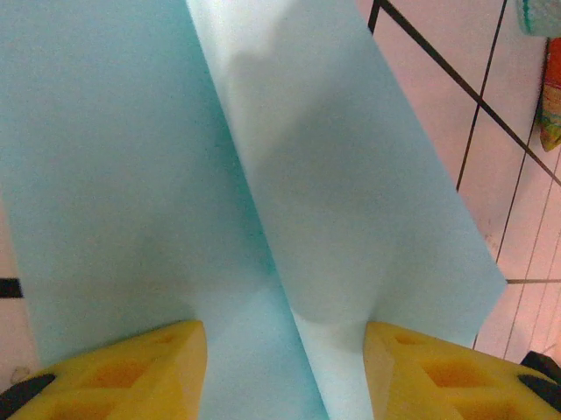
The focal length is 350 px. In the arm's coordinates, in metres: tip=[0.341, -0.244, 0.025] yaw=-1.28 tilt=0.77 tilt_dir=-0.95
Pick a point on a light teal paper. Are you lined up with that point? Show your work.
Light teal paper: at (135, 225)
Spot straight below the gripper: (248, 315)
Offset right in the image ≈ -0.030 m
Offset up in the image ≈ 0.034 m
Image right, in the arm's axes = (cos(yaw), sin(yaw)) = (cos(-1.28), sin(-1.28)) = (0.287, -0.958)
Image up, in the arm's axes = (-sin(yaw), cos(yaw)) = (0.958, 0.287)
Move = offset right × image right + offset up × image up = -0.030 × (0.287, -0.958) + 0.034 × (0.958, 0.287) = (0.024, 0.038) m
New position = tip + move = (0.341, -0.244) + (0.024, 0.038) = (0.365, -0.206) m
Distance to move = √(0.024² + 0.038²) = 0.045 m
Lined up (within 0.02 m)? 0.045 ≥ 0.02, so no
